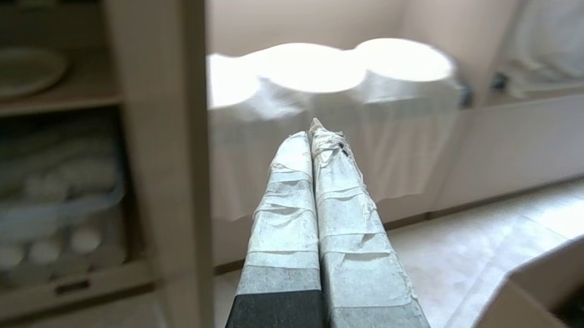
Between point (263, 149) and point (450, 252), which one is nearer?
point (263, 149)

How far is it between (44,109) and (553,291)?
105.8cm

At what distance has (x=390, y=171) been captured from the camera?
40.24 inches

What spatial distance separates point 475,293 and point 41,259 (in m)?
1.082

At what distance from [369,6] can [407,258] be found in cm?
74.4

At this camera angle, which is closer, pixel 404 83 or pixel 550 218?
pixel 404 83

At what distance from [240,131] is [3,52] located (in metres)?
0.533

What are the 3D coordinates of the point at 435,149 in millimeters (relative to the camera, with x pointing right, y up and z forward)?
(384, 38, 1038)

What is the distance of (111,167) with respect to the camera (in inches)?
35.43

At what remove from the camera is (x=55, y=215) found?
735 mm

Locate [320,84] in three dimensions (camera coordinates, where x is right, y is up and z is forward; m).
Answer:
(0.062, 0.175, 0.853)

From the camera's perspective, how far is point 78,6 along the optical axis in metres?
0.842

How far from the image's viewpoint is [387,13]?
3.767 ft

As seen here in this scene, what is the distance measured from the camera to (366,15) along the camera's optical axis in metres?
1.124

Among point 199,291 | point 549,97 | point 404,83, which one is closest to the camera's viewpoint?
point 199,291

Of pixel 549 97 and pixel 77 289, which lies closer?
pixel 77 289

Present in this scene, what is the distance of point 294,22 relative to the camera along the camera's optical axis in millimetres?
1055

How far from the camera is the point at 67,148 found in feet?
2.977

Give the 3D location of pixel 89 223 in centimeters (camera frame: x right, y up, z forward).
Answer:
(-43.0, -12.6, 79.8)

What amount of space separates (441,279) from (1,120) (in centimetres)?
125.3

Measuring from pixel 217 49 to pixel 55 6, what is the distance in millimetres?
381

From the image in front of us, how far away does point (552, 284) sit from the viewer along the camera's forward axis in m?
0.745

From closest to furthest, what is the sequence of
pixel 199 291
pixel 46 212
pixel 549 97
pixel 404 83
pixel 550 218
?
1. pixel 199 291
2. pixel 46 212
3. pixel 404 83
4. pixel 549 97
5. pixel 550 218
